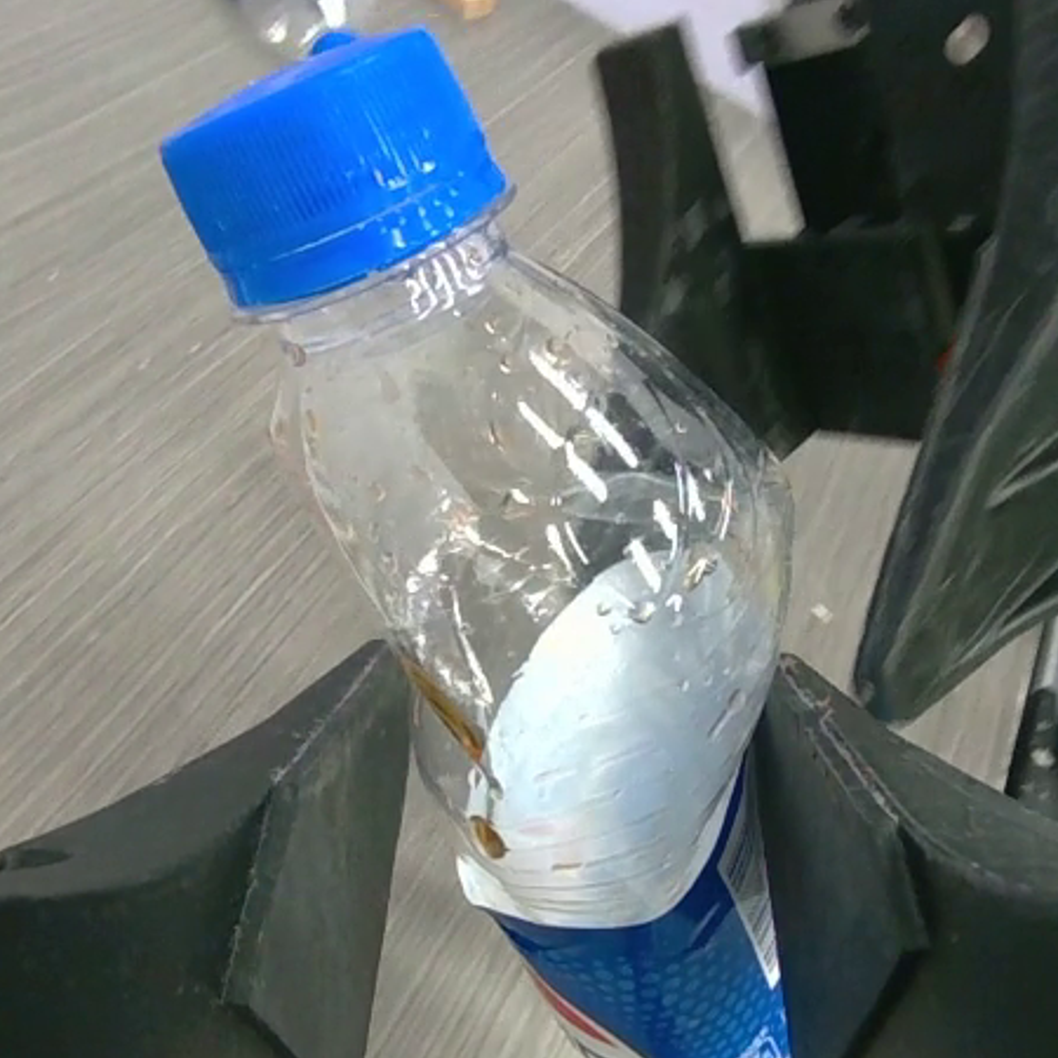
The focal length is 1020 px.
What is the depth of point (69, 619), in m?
0.329
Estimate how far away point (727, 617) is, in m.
0.109
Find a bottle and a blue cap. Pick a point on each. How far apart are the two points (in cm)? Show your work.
Bottle: at (548, 492), depth ≈ 10.2 cm
Blue cap: at (335, 170), depth ≈ 9.0 cm
Difference in the image plane ≈ 3.4 cm
Depth difference = 10.2 - 9.0 = 1.2 cm
Total distance = √(difference in the image plane² + depth difference²) = √(3.4² + 1.2²) = 3.6 cm
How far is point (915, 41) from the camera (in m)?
0.176
